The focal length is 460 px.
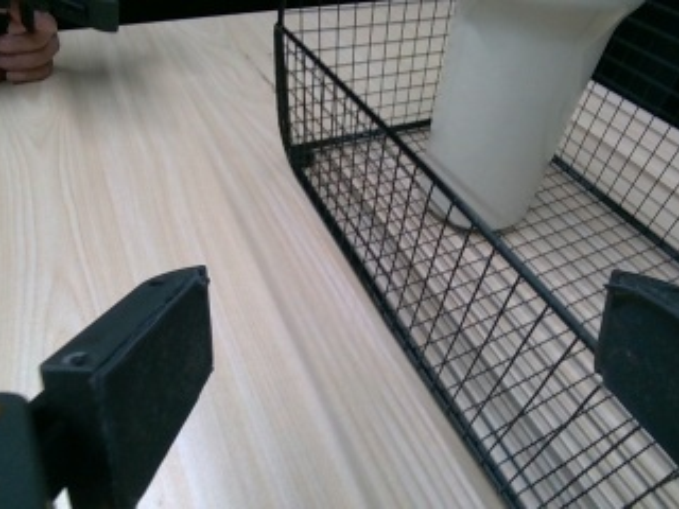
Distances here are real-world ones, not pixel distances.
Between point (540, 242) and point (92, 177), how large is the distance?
313mm

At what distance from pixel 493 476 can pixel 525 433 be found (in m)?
0.030

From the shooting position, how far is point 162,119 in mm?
387

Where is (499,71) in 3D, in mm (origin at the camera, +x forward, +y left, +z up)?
(227, -80, 92)

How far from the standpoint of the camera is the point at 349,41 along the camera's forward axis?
20.99 inches

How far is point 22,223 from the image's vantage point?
11.51 inches

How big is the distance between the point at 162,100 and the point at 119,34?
152mm

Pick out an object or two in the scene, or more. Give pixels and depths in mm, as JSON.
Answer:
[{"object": "tumbler", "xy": [525, 96], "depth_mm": 231}]

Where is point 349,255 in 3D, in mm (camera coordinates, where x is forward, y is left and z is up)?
(288, -6, -1)

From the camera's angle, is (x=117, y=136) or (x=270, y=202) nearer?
(x=270, y=202)

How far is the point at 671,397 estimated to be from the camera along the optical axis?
2.86 inches

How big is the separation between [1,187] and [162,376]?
317 millimetres

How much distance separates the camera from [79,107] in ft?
1.283

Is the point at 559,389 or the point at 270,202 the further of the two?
the point at 270,202

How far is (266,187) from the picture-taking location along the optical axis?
1.096 ft

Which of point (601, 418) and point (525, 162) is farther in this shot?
point (525, 162)

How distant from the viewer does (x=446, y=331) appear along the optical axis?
254 millimetres

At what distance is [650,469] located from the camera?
0.203 metres
